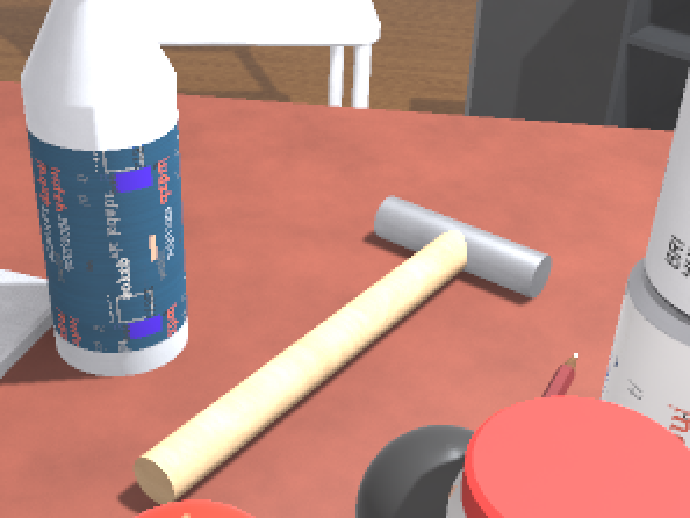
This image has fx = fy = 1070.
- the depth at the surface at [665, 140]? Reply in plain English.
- Measured from the camera, the surface at [665, 140] is 0.825 m away.
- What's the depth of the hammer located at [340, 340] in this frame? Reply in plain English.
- The hammer located at [340, 340] lies at roughly 0.547 m from the camera.
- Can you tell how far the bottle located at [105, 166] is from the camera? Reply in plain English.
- The distance from the camera to the bottle located at [105, 166] is 0.488 m.
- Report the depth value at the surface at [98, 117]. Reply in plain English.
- Relative to the camera, the surface at [98, 117] sits at a depth of 0.475 m.
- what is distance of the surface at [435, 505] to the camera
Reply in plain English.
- The distance between the lens and the surface at [435, 505] is 0.395 m.
